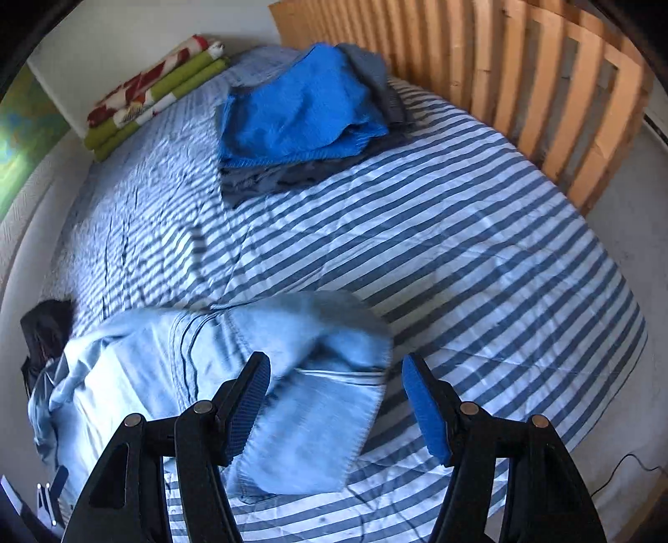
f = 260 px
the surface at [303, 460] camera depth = 14.6cm
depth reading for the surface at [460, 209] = 24.8cm
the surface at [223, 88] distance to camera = 63.1cm
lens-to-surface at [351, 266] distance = 24.9cm
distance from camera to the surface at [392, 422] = 18.4cm
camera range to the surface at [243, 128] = 29.2cm
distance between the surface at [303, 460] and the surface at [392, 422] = 7.8cm
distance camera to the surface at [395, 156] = 29.5cm
